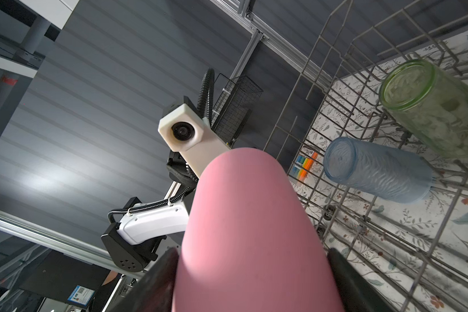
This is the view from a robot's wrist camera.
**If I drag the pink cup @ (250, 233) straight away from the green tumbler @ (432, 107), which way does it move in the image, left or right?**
Left.

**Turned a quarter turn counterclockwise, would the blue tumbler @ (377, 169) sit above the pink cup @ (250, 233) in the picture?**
Yes.

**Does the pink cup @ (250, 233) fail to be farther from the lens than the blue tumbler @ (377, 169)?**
Yes.

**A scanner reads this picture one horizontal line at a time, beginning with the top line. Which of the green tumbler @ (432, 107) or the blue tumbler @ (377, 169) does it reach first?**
The green tumbler.

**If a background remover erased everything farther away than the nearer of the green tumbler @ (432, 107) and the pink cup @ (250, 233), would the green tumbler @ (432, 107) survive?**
No.

